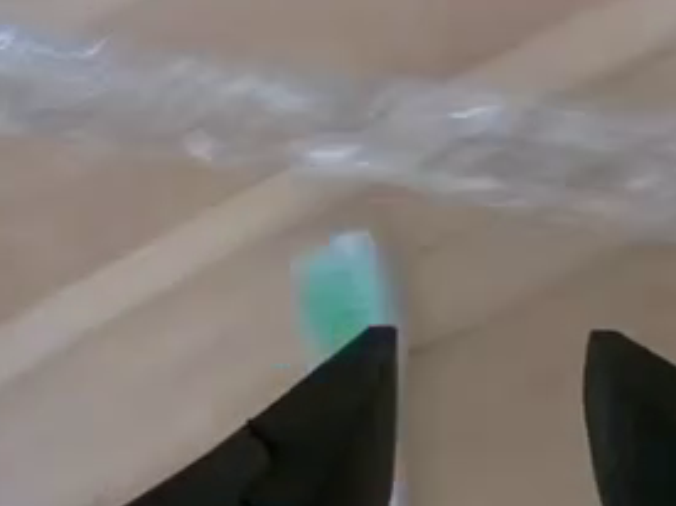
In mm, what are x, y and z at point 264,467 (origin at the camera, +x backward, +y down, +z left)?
(-68, 18, 6)

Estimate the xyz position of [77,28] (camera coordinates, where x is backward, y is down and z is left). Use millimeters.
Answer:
(-171, -47, 54)

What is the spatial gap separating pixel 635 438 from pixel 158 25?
12.8 cm

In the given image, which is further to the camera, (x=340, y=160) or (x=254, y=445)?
(x=340, y=160)

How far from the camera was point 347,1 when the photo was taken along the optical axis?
0.519 feet

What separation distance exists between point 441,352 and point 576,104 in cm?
5.7

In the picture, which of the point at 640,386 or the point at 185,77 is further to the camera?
the point at 185,77

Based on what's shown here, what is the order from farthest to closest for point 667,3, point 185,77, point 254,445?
point 185,77
point 667,3
point 254,445

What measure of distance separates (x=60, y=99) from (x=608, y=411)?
0.435 ft

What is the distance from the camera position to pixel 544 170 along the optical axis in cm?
15.5

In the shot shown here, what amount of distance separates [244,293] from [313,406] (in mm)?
93

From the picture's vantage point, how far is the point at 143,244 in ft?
0.574

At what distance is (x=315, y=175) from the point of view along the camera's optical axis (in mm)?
165

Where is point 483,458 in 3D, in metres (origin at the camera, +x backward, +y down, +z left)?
(-0.166, 0.043, -0.031)

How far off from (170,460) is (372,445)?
0.110m

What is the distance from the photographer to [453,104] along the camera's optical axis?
157 mm

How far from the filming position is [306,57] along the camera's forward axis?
16.2 cm

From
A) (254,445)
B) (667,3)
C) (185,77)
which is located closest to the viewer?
(254,445)

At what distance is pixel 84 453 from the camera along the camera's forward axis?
0.185 metres

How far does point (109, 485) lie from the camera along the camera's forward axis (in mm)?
185

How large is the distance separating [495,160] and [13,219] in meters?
0.105

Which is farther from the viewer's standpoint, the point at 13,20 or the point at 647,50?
the point at 13,20

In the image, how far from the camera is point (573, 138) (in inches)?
6.01
